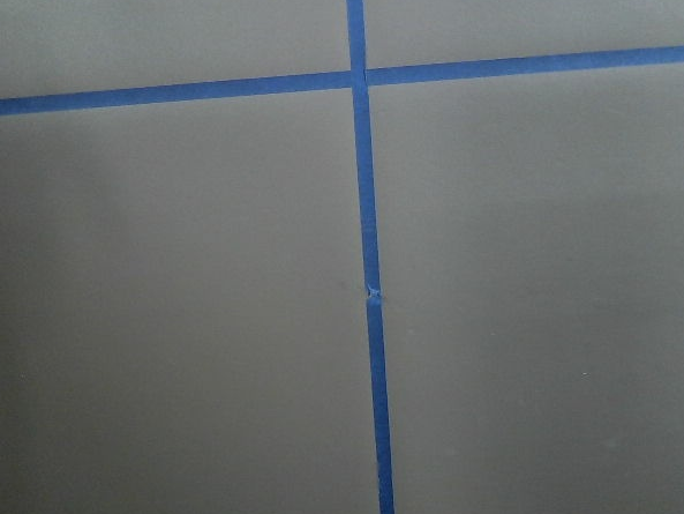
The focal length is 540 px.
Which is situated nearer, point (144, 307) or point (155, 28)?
point (155, 28)

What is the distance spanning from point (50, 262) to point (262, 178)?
14.9 centimetres

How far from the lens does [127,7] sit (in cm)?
32.5

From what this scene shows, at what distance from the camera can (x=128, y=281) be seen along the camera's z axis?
1.136 ft

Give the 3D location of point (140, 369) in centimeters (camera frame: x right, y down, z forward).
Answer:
(-13.4, 7.4, 35.4)

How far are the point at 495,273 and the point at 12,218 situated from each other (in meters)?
0.312

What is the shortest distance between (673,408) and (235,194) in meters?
0.317

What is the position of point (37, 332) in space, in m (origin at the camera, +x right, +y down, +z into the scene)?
(-0.202, 0.050, 0.351)

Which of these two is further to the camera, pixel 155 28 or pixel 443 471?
pixel 443 471

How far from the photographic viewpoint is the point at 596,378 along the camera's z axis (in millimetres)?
351

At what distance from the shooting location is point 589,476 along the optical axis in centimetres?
36.0

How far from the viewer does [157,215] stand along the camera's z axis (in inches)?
13.41

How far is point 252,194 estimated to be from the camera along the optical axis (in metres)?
0.338

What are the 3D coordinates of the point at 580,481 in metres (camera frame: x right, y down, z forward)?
(0.160, 0.150, 0.360)

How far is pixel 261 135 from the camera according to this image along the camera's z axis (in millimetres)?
334

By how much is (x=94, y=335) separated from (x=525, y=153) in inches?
11.82

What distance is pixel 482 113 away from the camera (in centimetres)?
33.1

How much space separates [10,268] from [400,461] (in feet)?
0.941

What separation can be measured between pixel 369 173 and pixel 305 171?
0.040m

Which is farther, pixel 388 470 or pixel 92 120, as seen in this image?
pixel 388 470

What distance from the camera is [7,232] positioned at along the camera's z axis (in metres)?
0.343
